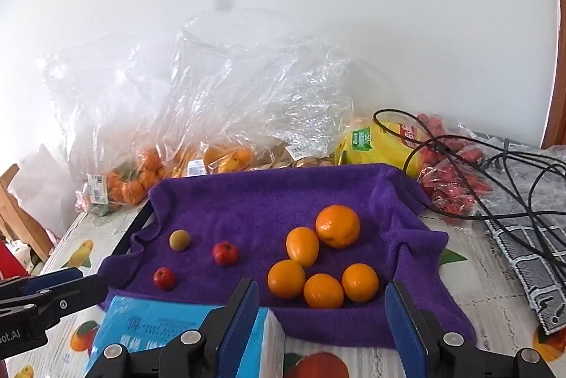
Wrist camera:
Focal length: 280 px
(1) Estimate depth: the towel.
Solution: approximately 0.346 m
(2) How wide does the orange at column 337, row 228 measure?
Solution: approximately 0.043 m
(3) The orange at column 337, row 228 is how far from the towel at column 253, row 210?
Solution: approximately 0.134 m
